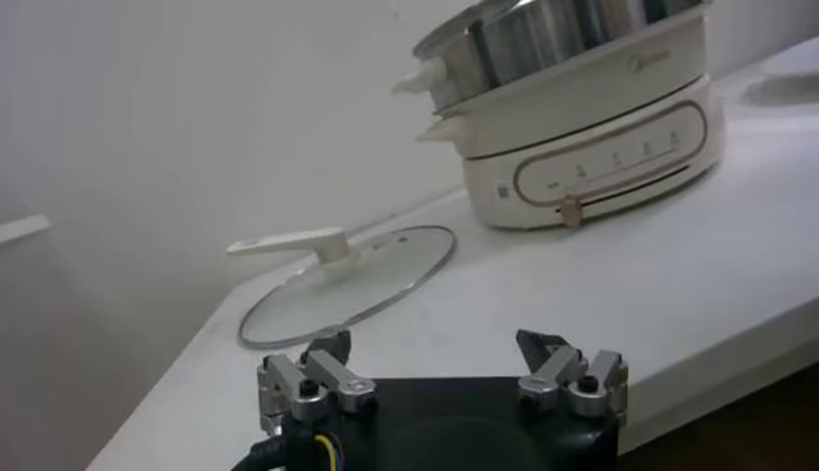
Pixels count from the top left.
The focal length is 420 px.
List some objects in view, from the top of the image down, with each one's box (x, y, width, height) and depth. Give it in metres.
1. white electric cooker: [394, 0, 329, 228], 0.365 m
2. stainless steel steamer pot: [413, 0, 296, 111], 0.368 m
3. glass pot lid: [228, 227, 229, 122], 0.492 m

